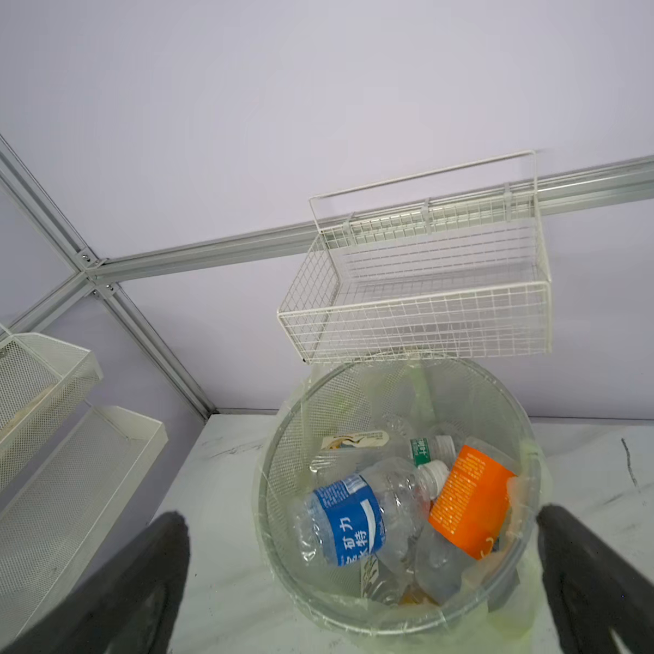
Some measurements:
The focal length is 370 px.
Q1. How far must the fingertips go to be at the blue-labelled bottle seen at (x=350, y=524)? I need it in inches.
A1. ~9.8 inches

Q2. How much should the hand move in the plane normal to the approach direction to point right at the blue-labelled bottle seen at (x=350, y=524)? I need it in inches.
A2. 0.1 inches to the left, then 7.9 inches down

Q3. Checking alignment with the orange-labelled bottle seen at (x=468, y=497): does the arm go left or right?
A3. right

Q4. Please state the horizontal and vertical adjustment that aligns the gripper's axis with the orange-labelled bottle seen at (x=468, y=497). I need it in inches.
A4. 4.0 inches to the right, then 7.6 inches down

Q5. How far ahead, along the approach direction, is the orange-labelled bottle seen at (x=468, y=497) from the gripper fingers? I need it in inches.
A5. ~6.3 inches

